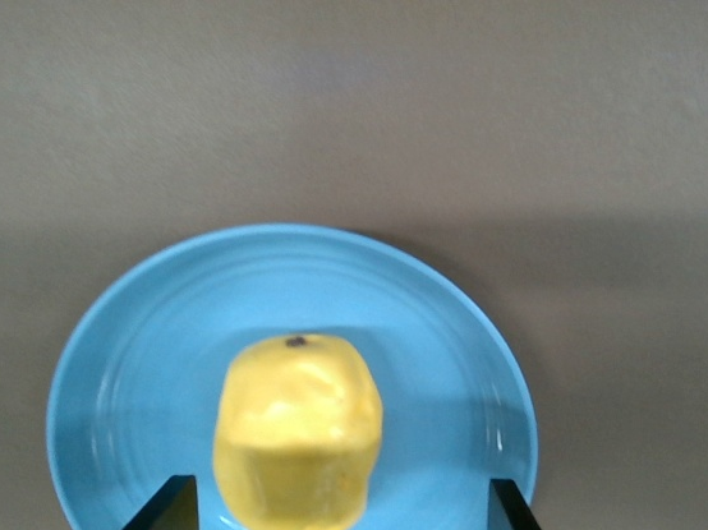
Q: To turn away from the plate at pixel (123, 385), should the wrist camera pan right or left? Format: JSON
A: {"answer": "right"}
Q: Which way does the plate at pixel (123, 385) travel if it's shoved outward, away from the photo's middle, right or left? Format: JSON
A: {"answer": "left"}
